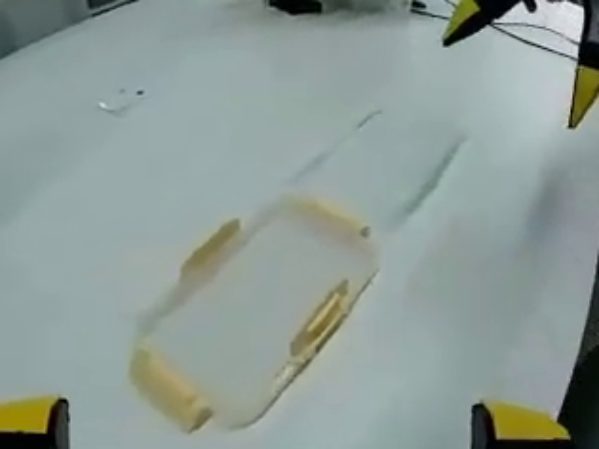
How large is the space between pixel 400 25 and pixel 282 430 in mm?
770

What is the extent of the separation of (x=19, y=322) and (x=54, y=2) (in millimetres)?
1034

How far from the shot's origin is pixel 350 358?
0.254m

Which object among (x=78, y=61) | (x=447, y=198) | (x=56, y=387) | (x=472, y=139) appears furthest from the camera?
(x=78, y=61)

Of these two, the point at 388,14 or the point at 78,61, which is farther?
the point at 388,14

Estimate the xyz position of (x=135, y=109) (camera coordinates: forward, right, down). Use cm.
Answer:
(48.6, -21.5, -15.2)

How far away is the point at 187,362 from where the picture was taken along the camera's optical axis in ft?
0.814

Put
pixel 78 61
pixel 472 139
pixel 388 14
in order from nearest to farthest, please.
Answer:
pixel 472 139
pixel 78 61
pixel 388 14

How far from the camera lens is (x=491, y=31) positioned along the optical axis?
2.523ft

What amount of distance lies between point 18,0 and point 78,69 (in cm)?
51.5

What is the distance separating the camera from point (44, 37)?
861 millimetres

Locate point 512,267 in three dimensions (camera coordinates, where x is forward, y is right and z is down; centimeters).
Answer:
(30.5, 18.0, 3.6)

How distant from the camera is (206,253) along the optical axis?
284mm

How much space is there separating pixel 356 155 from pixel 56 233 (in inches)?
12.14

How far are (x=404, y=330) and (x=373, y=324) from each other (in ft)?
0.072

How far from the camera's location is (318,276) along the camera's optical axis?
0.983 feet

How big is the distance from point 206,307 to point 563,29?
1218 millimetres

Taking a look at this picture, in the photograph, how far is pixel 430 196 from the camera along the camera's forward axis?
1.196 feet

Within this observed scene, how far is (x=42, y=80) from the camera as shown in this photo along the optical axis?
593mm

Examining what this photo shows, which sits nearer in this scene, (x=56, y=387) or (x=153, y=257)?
(x=56, y=387)

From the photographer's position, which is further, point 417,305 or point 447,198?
point 447,198

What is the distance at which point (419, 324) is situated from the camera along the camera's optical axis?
27.1cm

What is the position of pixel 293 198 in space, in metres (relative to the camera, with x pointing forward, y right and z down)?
(0.360, -0.005, -0.023)
